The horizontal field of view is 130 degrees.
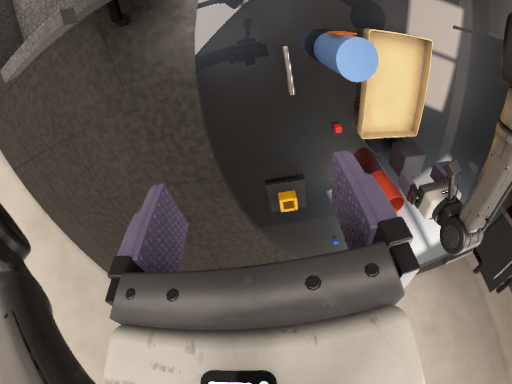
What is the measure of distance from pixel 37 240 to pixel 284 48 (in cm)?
261.2

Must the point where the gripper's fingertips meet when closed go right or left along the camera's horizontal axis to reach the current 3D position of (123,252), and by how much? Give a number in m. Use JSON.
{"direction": "left", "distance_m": 0.058}

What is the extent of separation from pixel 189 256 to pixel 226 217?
714mm

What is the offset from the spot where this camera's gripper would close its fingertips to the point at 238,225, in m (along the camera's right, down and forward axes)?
(-0.137, 0.267, 1.653)

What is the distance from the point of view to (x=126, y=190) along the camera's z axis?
4.907 ft

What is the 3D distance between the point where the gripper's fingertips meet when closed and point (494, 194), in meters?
0.37

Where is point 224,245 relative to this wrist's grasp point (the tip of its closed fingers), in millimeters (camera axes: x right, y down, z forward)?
(-279, 477, 1837)

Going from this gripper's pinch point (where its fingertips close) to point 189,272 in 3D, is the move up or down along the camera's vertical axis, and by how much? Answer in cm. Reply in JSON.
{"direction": "down", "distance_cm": 2.6}

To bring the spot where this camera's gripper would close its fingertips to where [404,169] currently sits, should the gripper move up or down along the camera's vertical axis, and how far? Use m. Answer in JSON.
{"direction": "up", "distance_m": 0.050}

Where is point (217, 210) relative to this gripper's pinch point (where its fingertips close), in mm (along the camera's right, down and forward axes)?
(-284, 137, 1530)

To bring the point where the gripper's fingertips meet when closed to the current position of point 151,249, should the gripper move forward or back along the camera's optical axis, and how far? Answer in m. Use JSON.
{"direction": "back", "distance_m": 0.034}

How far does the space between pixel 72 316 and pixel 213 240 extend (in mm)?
1921

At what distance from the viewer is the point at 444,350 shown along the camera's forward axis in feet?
6.12

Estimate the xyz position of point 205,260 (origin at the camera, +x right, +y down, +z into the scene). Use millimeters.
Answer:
(-502, 681, 2141)

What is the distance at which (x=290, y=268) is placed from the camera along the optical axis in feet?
0.21

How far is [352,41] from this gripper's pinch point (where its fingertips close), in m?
0.25

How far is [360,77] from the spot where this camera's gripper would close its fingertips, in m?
0.25

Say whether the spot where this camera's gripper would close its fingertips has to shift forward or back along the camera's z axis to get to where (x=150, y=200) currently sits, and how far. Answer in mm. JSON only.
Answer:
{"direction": "back", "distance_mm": 19}

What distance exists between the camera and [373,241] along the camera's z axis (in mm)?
80

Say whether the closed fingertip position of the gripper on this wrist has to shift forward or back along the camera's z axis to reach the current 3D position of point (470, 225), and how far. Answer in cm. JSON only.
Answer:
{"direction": "forward", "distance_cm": 12.4}
